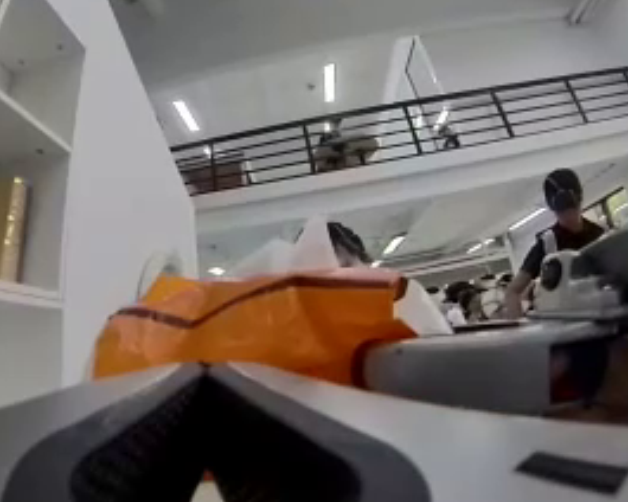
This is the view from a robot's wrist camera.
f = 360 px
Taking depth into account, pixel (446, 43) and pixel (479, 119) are 1.31 m apart.
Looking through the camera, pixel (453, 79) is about 4.62 m away.
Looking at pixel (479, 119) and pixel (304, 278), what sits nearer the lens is pixel (304, 278).
